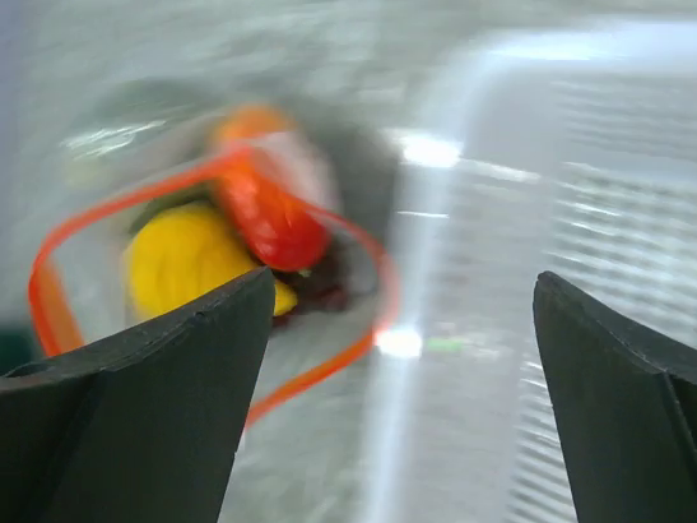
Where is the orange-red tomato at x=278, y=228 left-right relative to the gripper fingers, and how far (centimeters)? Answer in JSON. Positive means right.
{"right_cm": -7.2}
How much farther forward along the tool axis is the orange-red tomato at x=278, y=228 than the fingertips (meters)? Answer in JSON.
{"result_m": 0.092}
